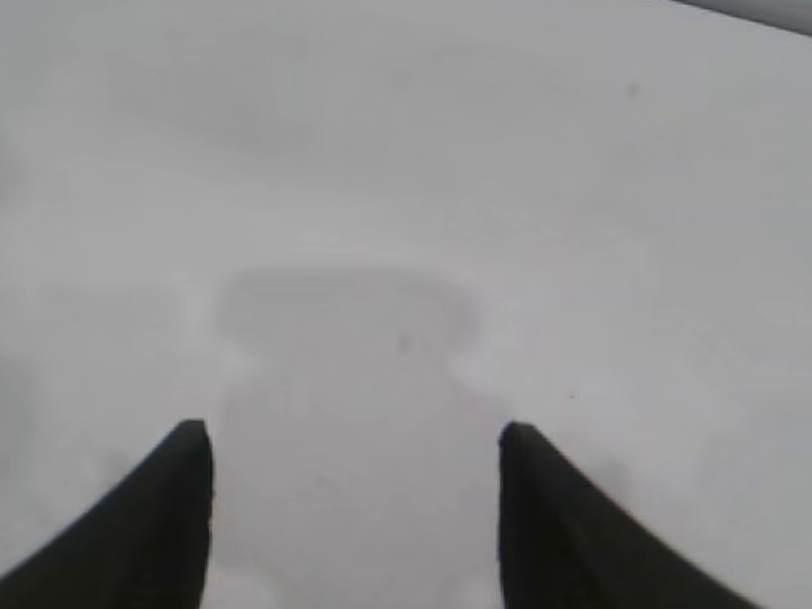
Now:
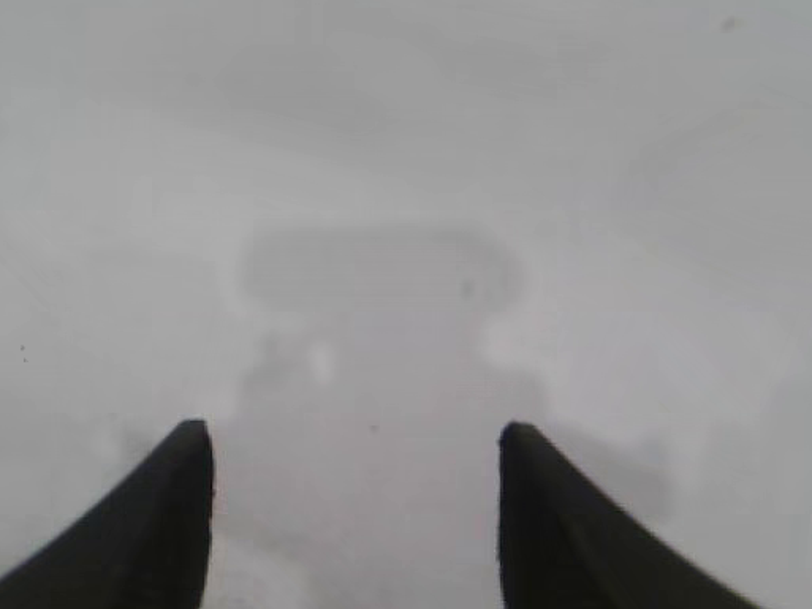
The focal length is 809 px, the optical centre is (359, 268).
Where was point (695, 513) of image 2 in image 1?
hidden
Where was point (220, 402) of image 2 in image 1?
hidden
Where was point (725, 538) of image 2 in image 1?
hidden
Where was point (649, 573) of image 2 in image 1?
on the gripper
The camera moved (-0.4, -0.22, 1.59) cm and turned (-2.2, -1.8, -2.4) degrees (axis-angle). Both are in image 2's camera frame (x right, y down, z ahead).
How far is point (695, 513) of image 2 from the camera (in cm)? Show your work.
In image 1: hidden, so can't triangulate
Depth ≈ 26.3 cm
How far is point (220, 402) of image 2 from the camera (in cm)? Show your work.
In image 1: hidden, so can't triangulate
Depth ≈ 27.1 cm
